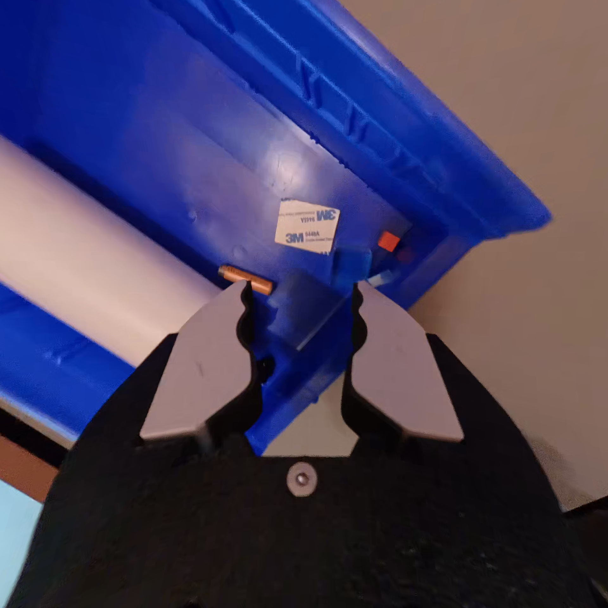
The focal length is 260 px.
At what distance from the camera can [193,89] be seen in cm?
16.0

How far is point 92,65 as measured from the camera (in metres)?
0.162

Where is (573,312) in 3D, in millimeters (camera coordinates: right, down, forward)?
(189, 6, 179)

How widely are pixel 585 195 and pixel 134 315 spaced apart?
0.275 m

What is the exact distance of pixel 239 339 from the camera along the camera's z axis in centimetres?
8.8

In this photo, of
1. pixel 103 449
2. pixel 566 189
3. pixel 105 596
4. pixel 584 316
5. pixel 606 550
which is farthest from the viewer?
pixel 606 550

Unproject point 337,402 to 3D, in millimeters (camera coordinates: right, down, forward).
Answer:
(31, 91, 235)

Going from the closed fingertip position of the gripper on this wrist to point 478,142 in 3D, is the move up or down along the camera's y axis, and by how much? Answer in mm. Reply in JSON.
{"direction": "up", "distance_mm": 34}

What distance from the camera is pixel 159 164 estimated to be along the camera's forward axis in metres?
0.179

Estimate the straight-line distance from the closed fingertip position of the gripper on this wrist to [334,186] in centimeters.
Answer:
7.5

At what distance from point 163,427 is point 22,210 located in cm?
15.8

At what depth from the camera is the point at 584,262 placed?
6.57 inches

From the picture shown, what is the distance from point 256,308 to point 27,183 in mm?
150

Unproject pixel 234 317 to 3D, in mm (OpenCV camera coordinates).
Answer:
(-27, 5, 98)

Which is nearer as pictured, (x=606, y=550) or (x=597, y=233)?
(x=597, y=233)

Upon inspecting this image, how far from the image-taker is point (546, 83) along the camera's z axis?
0.456 feet

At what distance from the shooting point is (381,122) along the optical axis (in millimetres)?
88

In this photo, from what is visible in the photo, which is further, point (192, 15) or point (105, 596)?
point (192, 15)

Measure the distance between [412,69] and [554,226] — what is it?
13.0cm

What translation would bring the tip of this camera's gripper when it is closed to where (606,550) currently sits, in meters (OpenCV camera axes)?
(0.297, 0.253, 0.108)

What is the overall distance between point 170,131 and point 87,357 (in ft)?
0.524

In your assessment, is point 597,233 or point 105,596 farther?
point 597,233

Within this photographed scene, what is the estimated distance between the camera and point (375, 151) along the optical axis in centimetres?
11.1

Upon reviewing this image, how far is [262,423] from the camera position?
0.633 feet

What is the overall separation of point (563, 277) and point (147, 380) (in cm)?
24.4

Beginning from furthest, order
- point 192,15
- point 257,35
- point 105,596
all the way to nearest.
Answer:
point 192,15, point 257,35, point 105,596

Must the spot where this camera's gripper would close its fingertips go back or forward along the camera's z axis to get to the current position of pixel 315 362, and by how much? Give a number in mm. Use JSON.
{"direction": "forward", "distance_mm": 34}
